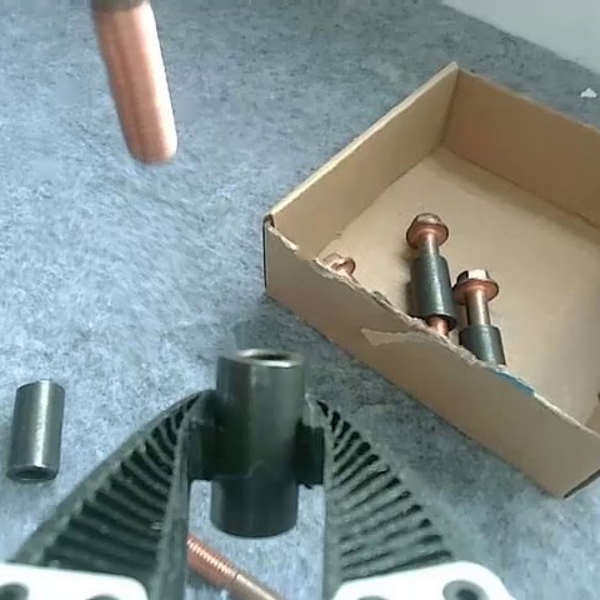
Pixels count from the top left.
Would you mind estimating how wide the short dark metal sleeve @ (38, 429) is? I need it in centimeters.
I'd put it at 1.8 centimeters.
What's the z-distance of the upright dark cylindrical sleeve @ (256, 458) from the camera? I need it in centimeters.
11.4 centimeters, roughly.
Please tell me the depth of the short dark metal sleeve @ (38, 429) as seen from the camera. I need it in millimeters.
Looks like 210 millimeters.
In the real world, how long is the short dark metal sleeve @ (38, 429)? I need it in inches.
Best guess, 1.5 inches.
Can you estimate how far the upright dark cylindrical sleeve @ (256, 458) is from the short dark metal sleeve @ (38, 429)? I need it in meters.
My estimate is 0.131 meters.
